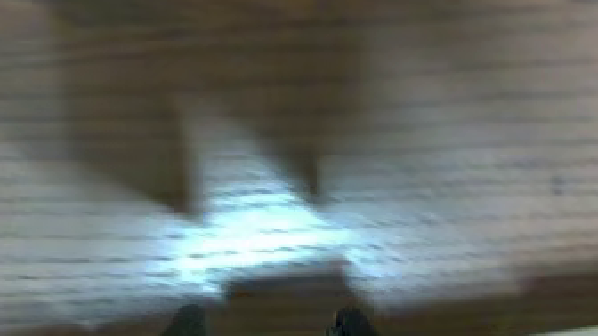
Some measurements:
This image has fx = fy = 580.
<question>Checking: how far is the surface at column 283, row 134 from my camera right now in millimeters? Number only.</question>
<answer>110</answer>
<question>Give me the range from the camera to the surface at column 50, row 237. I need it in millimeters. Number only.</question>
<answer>112</answer>
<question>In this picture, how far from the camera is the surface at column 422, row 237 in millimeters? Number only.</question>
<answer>121</answer>
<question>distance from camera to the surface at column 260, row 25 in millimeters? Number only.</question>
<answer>103</answer>
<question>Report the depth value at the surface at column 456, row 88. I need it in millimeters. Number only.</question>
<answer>111</answer>
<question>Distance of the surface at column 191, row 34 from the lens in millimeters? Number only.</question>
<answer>102</answer>
